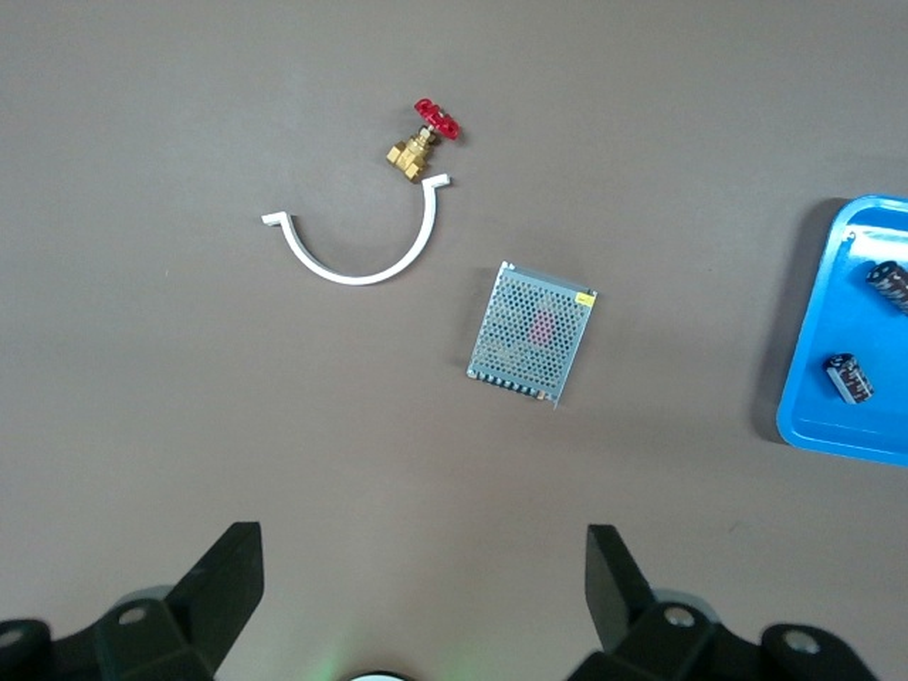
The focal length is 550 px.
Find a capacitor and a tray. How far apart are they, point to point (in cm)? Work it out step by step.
Capacitor: at (846, 375), depth ~ 56.0 cm
Tray: at (849, 318), depth ~ 57.6 cm
Gap across the image ~ 6.1 cm
Depth gap = 57.6 - 56.0 = 1.6 cm
Straight-line distance = sqrt(gap across the image**2 + depth gap**2) = sqrt(6.1**2 + 1.6**2) = 6.3 cm
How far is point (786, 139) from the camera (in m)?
0.550
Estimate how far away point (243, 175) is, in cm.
58.5
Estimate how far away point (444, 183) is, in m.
0.572
